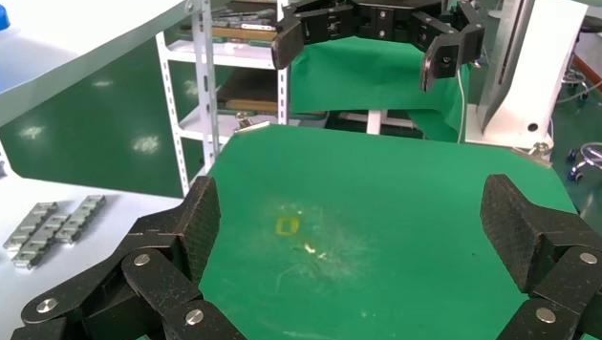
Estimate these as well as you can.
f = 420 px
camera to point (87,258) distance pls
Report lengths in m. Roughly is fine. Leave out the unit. 0.70
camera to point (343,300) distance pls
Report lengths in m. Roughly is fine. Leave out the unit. 0.50
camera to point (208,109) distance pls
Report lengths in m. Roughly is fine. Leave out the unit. 0.74
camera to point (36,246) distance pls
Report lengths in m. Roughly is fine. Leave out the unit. 0.70
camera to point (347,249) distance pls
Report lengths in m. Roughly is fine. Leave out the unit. 0.57
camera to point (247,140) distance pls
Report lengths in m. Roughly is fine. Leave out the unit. 0.78
